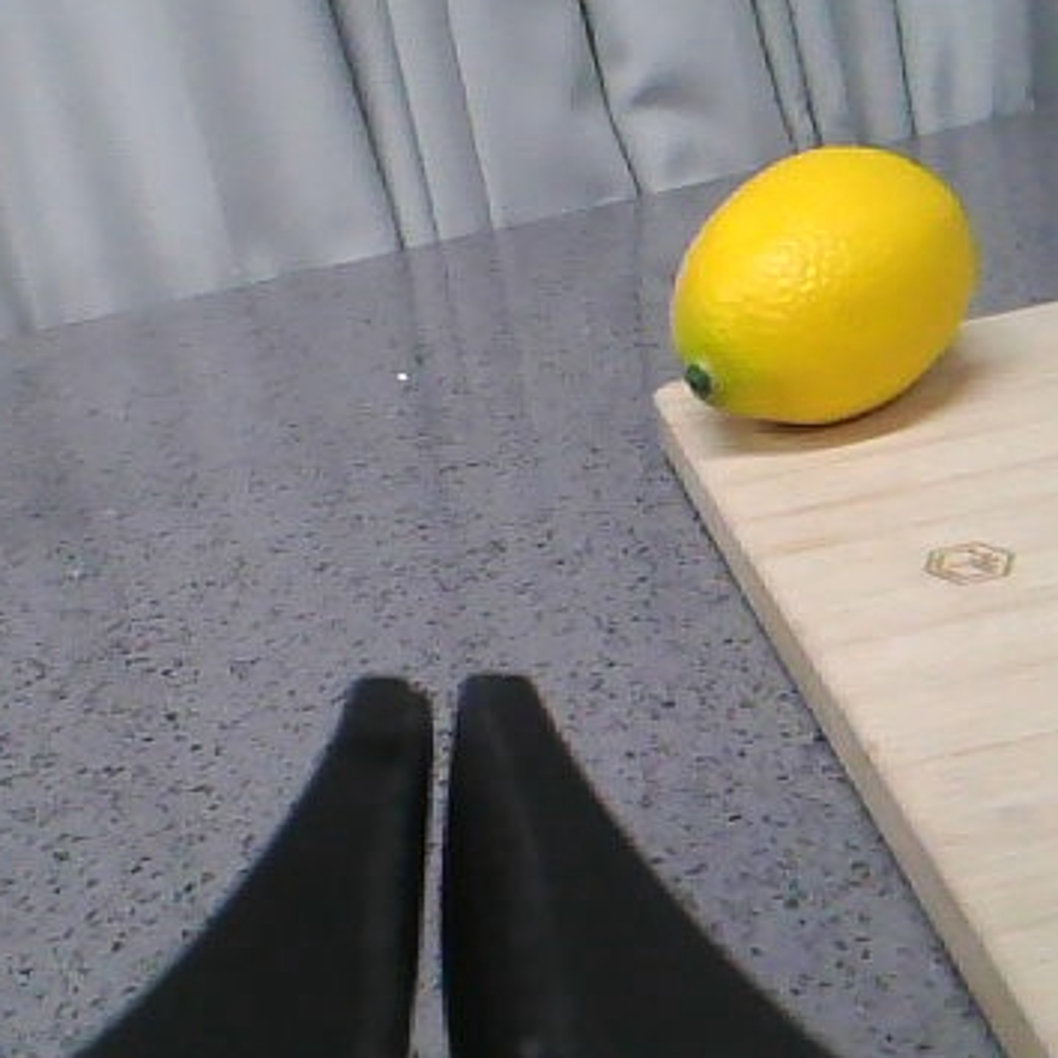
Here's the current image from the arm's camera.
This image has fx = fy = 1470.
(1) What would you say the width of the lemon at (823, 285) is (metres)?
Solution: ~0.074 m
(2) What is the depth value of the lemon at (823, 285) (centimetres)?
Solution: ~35.3 cm
